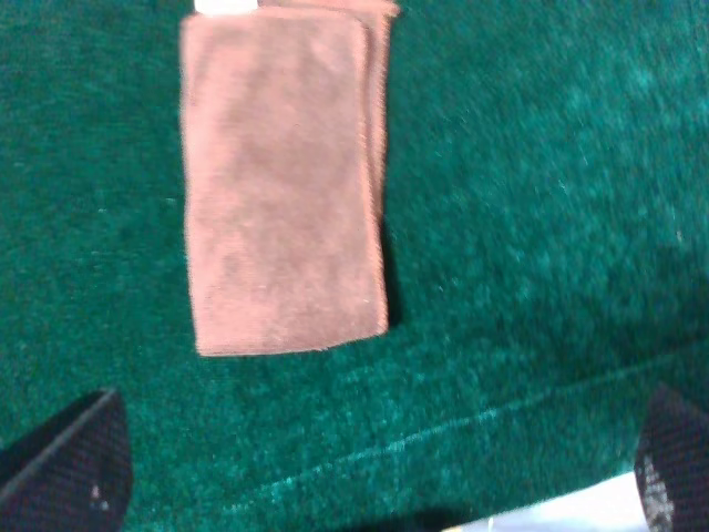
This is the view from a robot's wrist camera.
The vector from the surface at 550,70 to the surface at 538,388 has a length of 16.7cm.
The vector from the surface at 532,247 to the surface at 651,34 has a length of 12.1cm.
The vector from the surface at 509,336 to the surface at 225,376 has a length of 15.4cm.
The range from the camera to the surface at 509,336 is 36.2cm.
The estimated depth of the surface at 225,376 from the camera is 36.6cm.
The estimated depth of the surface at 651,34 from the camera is 34.1cm.
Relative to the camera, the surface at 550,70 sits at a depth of 34.2cm.
